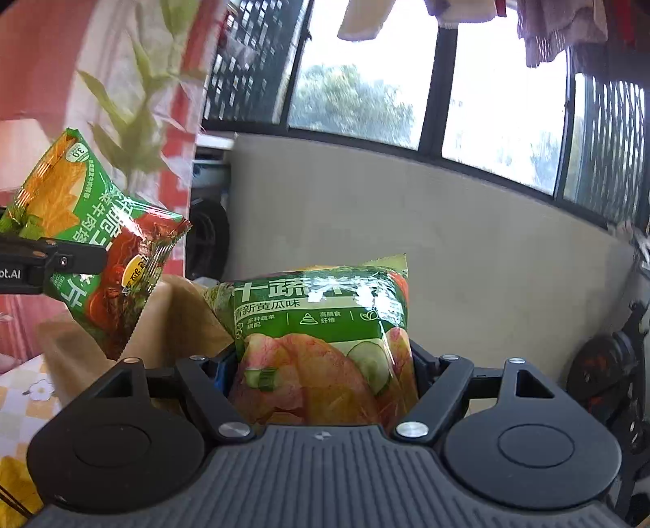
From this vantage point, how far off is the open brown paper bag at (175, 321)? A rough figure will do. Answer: Its depth is about 33 centimetres.
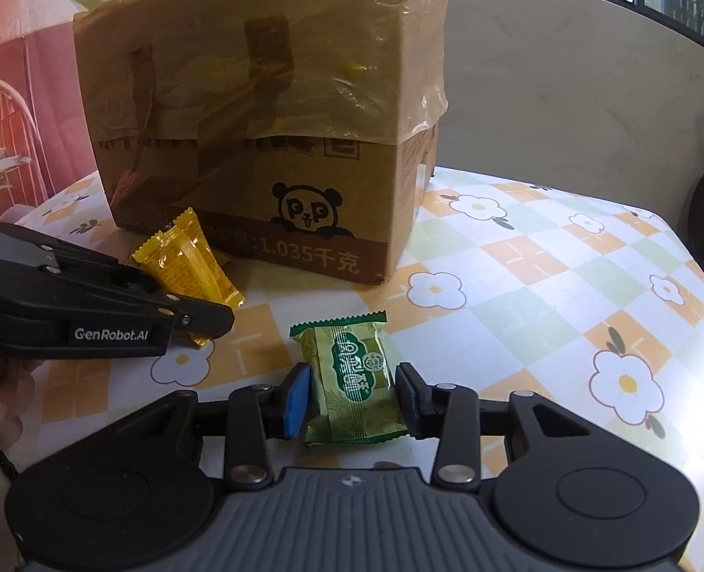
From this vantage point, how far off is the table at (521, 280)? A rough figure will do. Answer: Its depth is about 23 centimetres.
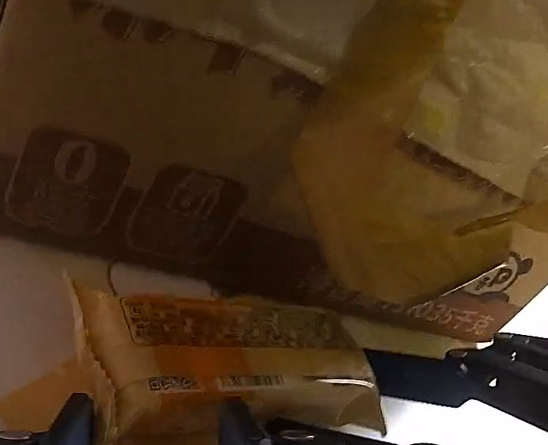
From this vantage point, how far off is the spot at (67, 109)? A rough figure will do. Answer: Its depth is about 18 centimetres.
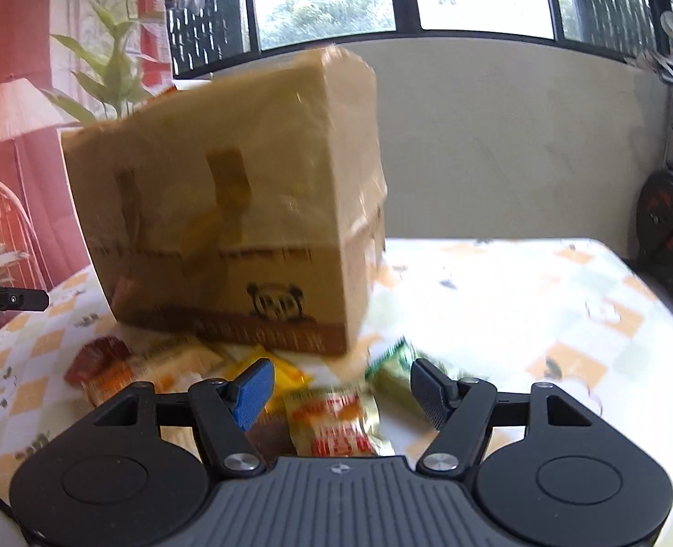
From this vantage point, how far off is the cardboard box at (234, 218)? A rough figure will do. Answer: Its depth is about 22 centimetres.
